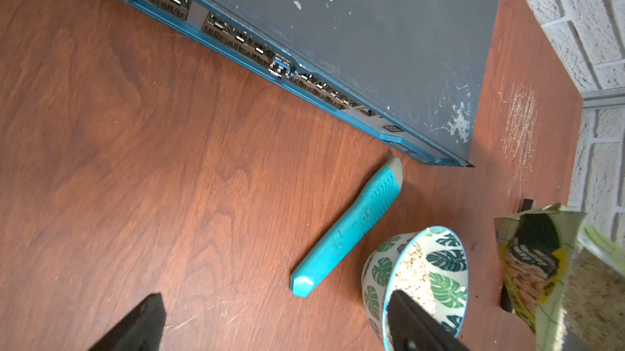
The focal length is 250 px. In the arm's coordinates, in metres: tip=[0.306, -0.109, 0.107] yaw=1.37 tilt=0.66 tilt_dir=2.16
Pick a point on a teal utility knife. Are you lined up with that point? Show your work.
Teal utility knife: at (346, 233)
Where the gripper would land if lowered vertically: (215, 233)
Offset right in the picture ≈ 0.112 m
Offset up in the picture ≈ -0.013 m
Picture right, in the arm's axes = (cos(yaw), sin(yaw)) = (cos(1.37), sin(1.37)) = (0.199, 0.980)
Picture up, in the arm's axes = (-sin(yaw), cos(yaw)) = (-0.980, 0.199)
Move = offset right · picture right + offset up · picture up = 0.112 · (0.199, 0.980) + (-0.013) · (-0.980, 0.199) = (0.035, 0.107) m
Target = tip + move = (0.306, -0.109) + (0.035, 0.107) = (0.341, -0.002) m
Length of the move = √(0.035² + 0.107²) = 0.113 m
Lined up (within 0.02 m)? 0.113 ≥ 0.02, so no
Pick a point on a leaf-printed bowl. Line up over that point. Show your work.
Leaf-printed bowl: at (438, 241)
Where the gripper would land if lowered vertically: (215, 233)
Offset right in the picture ≈ 0.202 m
Offset up in the picture ≈ -0.025 m
Picture right, in the arm's axes = (cos(yaw), sin(yaw)) = (cos(1.37), sin(1.37)) = (0.199, 0.980)
Picture up, in the arm's axes = (-sin(yaw), cos(yaw)) = (-0.980, 0.199)
Move = offset right · picture right + offset up · picture up = 0.202 · (0.199, 0.980) + (-0.025) · (-0.980, 0.199) = (0.065, 0.193) m
Target = tip + move = (0.306, -0.109) + (0.065, 0.193) = (0.371, 0.084) m
Length of the move = √(0.065² + 0.193²) = 0.204 m
Lined up already (within 0.02 m)? 0.204 ≥ 0.02, so no
